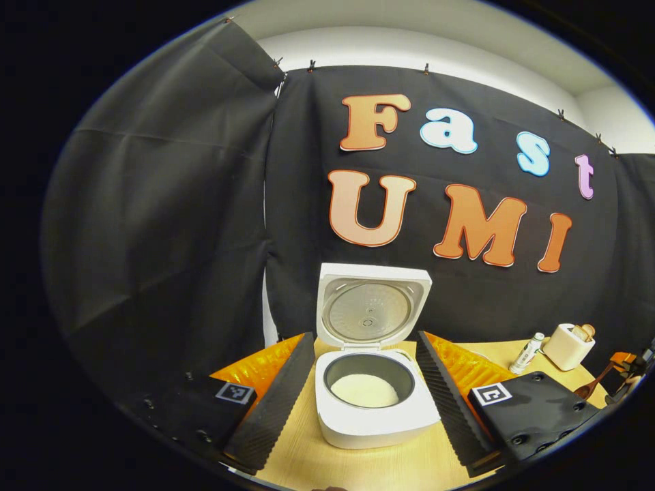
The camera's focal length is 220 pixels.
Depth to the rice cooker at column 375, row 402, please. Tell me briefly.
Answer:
Close to 38.2 centimeters.
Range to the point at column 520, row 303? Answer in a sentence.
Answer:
I'd estimate 63.8 centimeters.
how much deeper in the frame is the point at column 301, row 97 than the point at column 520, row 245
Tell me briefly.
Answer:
By about 16.6 centimeters.
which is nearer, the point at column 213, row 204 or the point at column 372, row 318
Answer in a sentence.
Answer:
The point at column 372, row 318 is the nearer one.
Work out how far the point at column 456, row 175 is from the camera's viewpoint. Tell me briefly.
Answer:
Depth: 65.4 centimeters.
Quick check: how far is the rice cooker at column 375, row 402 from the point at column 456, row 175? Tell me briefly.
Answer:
Around 85.3 centimeters, point to point.
